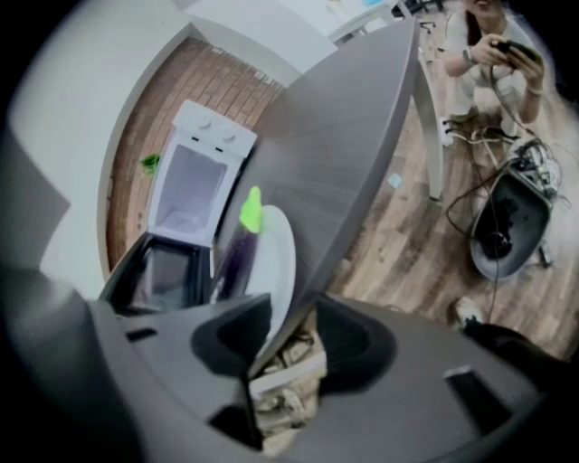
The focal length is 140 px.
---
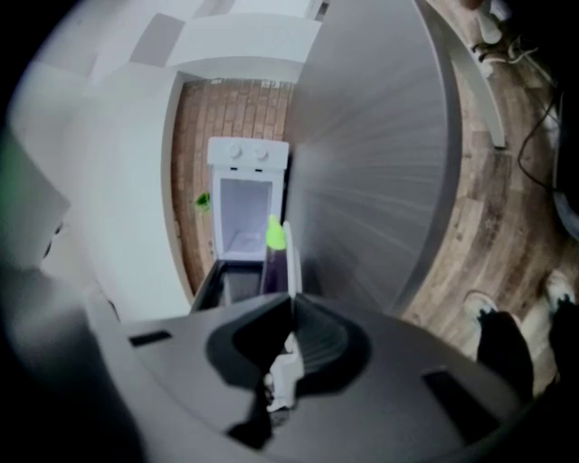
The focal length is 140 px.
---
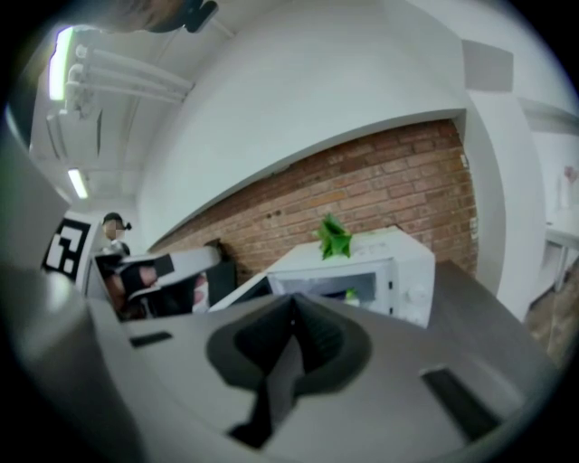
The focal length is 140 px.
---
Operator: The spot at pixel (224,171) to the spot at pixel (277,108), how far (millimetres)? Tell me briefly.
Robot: They're about 470 millimetres apart.
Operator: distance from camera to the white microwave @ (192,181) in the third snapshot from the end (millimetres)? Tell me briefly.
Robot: The depth is 537 millimetres.
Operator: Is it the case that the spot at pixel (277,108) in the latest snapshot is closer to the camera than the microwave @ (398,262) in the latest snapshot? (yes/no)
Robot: No
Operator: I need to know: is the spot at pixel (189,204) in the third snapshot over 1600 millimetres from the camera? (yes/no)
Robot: No
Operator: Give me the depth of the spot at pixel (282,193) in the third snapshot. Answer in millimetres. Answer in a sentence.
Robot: The spot at pixel (282,193) in the third snapshot sits about 760 millimetres away.
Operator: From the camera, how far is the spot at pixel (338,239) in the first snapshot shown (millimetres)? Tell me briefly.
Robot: That's 87 millimetres.
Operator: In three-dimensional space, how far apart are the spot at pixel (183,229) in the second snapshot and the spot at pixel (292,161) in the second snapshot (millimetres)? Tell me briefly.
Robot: Straight line: 850 millimetres.
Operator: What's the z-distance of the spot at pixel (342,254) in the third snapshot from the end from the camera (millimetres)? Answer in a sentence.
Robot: The spot at pixel (342,254) in the third snapshot from the end sits about 92 millimetres away.
